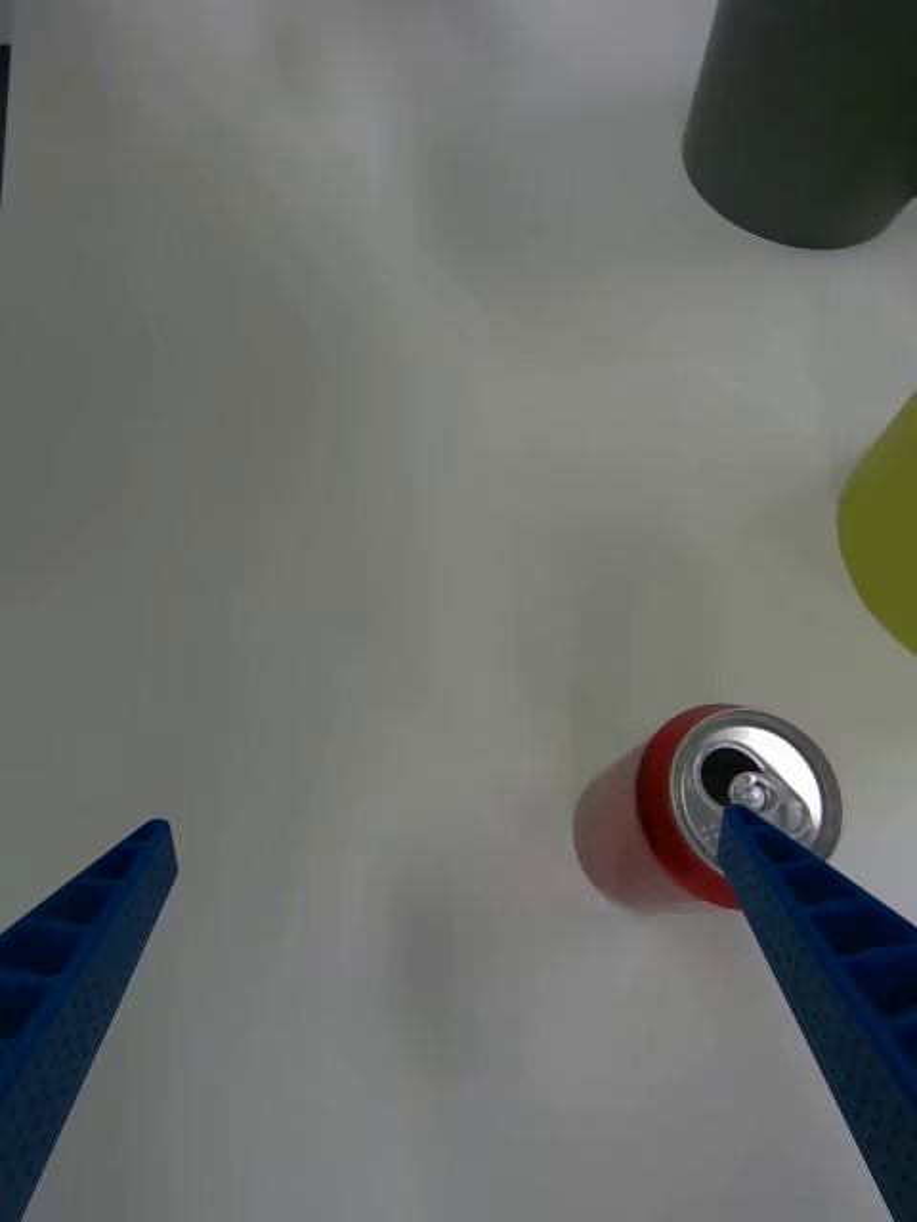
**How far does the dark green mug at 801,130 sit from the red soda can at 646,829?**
420 mm

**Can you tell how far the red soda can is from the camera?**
231 mm

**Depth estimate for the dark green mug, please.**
425 mm

